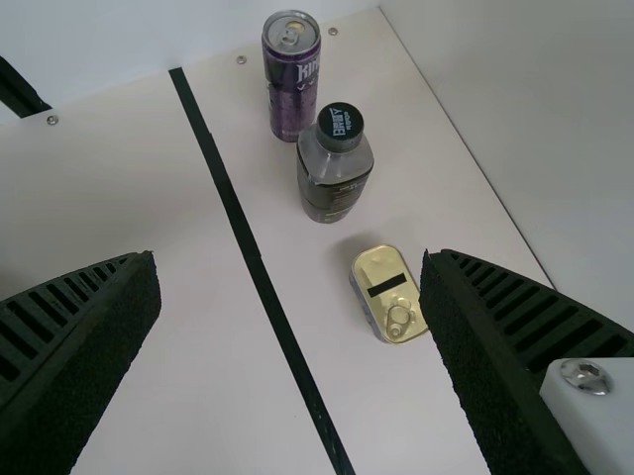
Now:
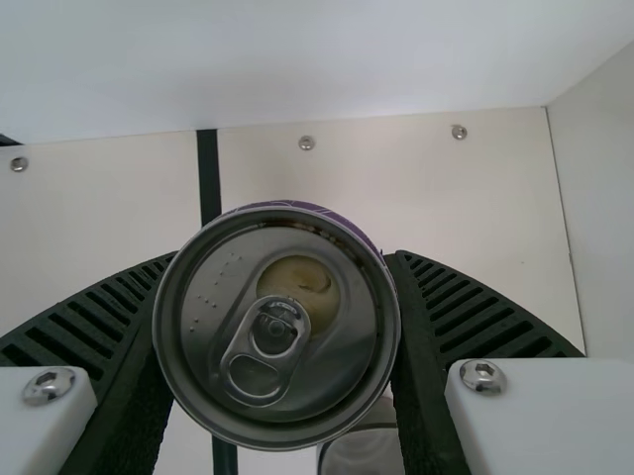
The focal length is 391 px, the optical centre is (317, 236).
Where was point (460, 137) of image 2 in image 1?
[334, 33]
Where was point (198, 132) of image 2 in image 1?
[170, 72]
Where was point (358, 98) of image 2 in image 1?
[264, 19]
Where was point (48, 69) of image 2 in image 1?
[81, 19]
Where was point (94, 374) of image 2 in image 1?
on the gripper
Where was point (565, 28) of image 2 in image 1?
out of view
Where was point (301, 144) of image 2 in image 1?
[238, 61]
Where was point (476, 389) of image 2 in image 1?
on the gripper
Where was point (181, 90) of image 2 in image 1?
[158, 28]
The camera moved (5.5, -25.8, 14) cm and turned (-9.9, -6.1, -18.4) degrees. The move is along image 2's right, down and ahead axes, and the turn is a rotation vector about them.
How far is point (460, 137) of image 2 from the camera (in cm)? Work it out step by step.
Same point in image 1: (334, 33)
Lens distortion: small
Corrected for the turn = (334, 33) rotated by (9.9, 6.1, 18.4) degrees = (464, -41)
Disparity in y = -41 − 137 = -178 px
Pixels from centre = -41 − 236 = -277 px
Depth = (focal length × move down − pixels from centre × move ahead) ÷ disparity = (391 × (-25.8) − (-277) × 14) ÷ (-178) = (-10087.8 − (-3878)) ÷ (-178) = -6209.8 ÷ (-178) = 34.9 cm
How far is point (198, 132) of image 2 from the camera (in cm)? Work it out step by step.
Same point in image 1: (170, 72)
Lens distortion: small
Corrected for the turn = (170, 72) rotated by (9.9, 6.1, 18.4) degrees = (277, -43)
Disparity in y = -43 − 132 = -175 px
Pixels from centre = -43 − 236 = -279 px
Depth = (focal length × move down − pixels from centre × move ahead) ÷ disparity = (391 × (-25.8) − (-279) × 14) ÷ (-175) = (-10087.8 − (-3906)) ÷ (-175) = -6181.8 ÷ (-175) = 35.3 cm
